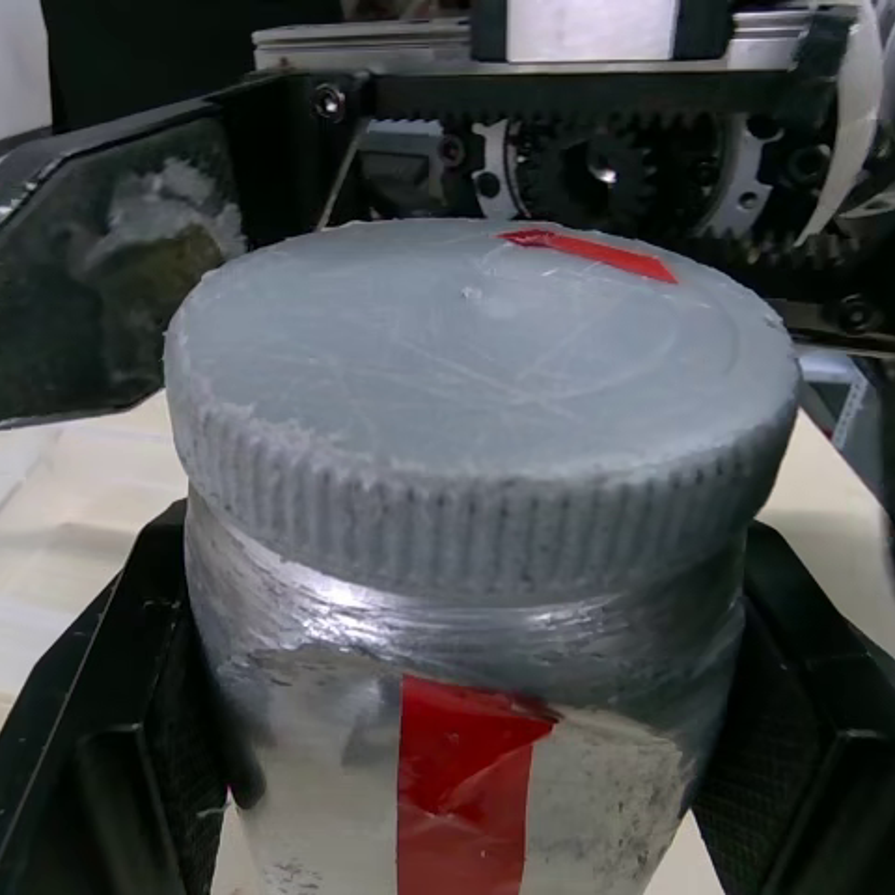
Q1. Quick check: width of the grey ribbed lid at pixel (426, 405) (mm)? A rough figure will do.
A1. 47 millimeters

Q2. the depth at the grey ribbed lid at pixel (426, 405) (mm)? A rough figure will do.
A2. 53 millimeters

